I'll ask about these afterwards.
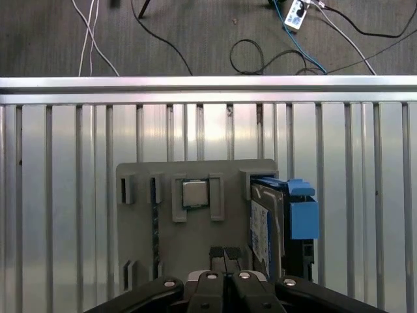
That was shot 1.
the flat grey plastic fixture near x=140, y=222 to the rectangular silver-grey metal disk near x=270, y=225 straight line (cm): 18.1
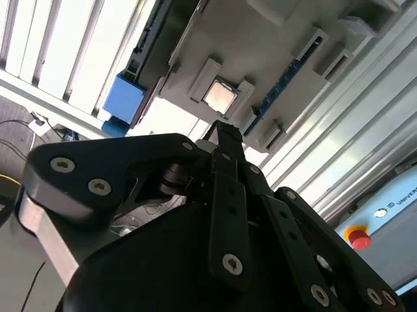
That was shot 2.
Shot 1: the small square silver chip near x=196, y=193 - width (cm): 3.1
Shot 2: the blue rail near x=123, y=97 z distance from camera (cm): 16.7
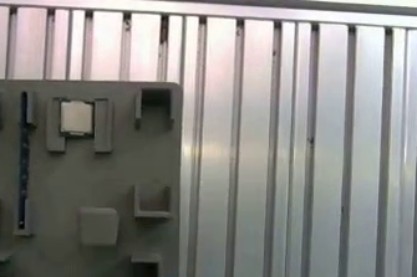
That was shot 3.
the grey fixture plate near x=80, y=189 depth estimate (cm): 50.4
